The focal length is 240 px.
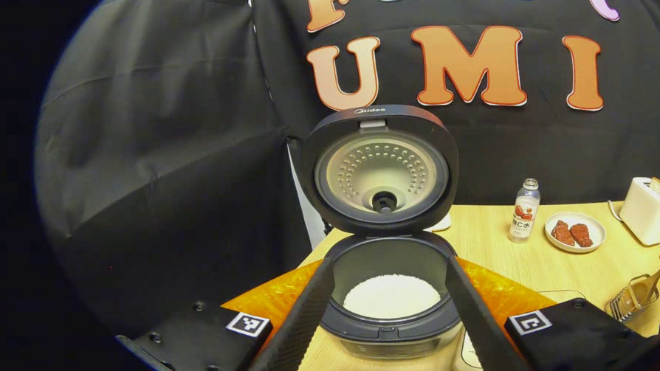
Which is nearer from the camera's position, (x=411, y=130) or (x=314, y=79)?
(x=411, y=130)

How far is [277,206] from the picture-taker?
1.110 m

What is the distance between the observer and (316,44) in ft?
2.652

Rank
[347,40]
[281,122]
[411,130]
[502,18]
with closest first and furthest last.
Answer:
[411,130] → [502,18] → [347,40] → [281,122]

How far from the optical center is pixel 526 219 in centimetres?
42.0

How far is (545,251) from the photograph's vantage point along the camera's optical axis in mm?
383

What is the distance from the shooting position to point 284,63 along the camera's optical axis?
3.105 feet

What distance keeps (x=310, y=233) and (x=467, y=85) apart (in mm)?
1183

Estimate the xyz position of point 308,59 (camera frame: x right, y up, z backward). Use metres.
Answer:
(-0.117, 0.588, -0.859)

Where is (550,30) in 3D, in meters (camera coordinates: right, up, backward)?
(0.578, 0.492, -0.287)

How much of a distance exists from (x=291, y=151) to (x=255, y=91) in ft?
1.230

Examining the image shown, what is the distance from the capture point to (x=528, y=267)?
369mm

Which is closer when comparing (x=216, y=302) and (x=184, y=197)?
(x=184, y=197)

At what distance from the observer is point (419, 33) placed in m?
0.560

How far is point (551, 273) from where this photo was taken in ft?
1.036

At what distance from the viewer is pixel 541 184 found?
0.535 metres

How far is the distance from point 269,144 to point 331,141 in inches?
30.29

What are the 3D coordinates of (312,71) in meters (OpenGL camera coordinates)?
(-0.097, 0.536, -0.893)

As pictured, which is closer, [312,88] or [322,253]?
[322,253]

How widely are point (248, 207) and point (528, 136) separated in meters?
1.050

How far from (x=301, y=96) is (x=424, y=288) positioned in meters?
0.964

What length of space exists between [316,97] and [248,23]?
607 mm

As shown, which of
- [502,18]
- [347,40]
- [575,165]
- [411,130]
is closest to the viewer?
[411,130]
